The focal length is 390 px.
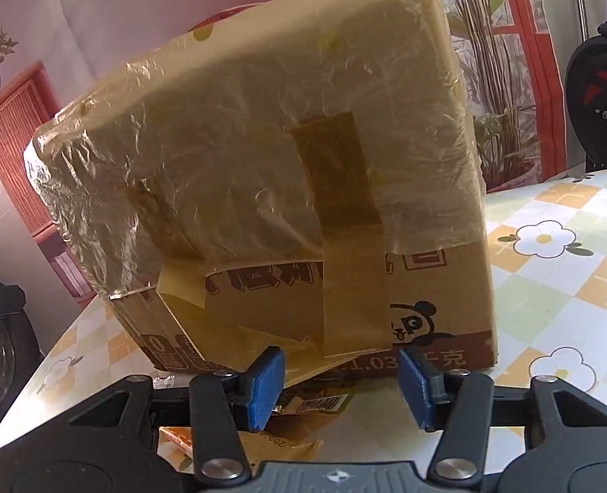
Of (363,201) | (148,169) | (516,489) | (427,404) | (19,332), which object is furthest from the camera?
(19,332)

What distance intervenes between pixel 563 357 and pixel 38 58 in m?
0.834

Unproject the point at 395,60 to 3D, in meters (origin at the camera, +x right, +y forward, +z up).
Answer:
(0.033, 0.135, 0.070)

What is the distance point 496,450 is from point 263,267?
0.160 metres

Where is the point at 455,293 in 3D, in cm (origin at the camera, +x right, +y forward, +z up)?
(7.6, 18.8, -2.3)

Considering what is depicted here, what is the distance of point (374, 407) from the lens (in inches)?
9.02

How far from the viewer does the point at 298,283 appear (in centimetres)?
21.5

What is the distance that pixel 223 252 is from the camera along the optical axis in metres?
0.215

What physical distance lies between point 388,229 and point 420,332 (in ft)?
0.229

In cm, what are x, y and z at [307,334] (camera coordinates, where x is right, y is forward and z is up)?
(0.2, 23.7, -5.3)

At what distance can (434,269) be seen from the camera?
0.184 m

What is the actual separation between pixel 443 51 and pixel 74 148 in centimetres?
20.7

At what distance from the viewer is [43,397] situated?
0.381m

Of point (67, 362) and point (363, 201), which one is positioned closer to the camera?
point (363, 201)

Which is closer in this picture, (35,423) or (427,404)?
(427,404)

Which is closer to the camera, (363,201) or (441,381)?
(441,381)

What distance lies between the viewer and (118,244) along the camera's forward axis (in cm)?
24.3

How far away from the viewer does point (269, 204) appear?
18.8 cm

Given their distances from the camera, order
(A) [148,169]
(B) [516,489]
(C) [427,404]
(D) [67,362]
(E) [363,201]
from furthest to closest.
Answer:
(D) [67,362] > (A) [148,169] > (E) [363,201] > (C) [427,404] > (B) [516,489]

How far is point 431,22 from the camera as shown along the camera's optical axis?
12.5 cm

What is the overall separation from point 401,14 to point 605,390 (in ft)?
0.705

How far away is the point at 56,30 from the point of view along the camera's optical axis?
529 millimetres

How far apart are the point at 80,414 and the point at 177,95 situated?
0.141 m
